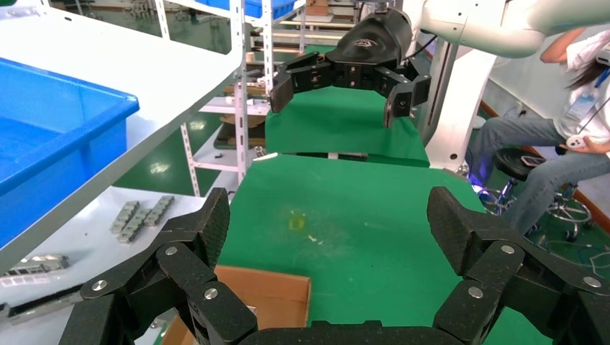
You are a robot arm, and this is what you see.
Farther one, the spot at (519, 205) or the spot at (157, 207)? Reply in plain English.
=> That's the spot at (519, 205).
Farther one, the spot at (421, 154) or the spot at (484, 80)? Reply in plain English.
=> That's the spot at (484, 80).
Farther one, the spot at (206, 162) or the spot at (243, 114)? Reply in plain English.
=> That's the spot at (206, 162).
